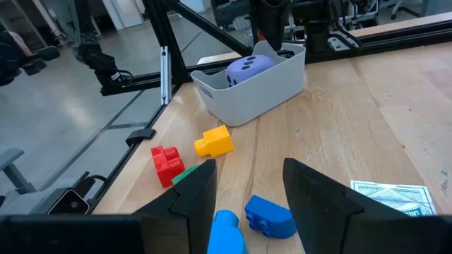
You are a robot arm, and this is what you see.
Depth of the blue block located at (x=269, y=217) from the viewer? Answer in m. 0.220 m
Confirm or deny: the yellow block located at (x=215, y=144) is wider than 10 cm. No
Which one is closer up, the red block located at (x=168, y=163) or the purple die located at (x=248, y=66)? The red block
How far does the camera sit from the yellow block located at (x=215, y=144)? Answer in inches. 13.7 in
